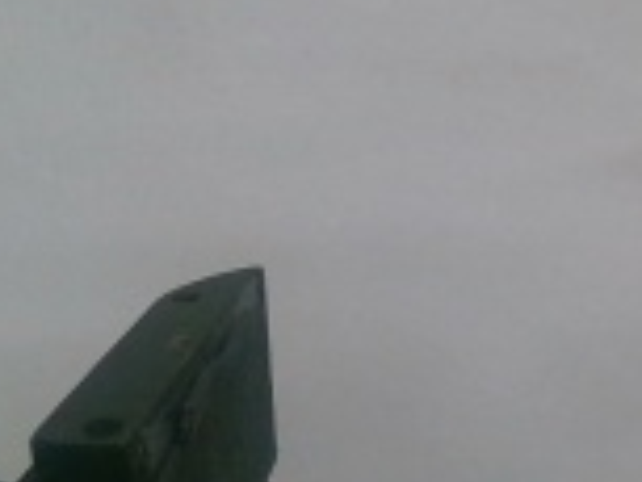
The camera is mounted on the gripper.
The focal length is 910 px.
the point at (x=581, y=203) camera depth = 193 millimeters.
deeper object, the point at (x=220, y=479) vs the point at (x=446, y=90) = The point at (x=446, y=90).
foreground pick, the point at (x=241, y=56) vs the point at (x=480, y=224) = The point at (x=480, y=224).
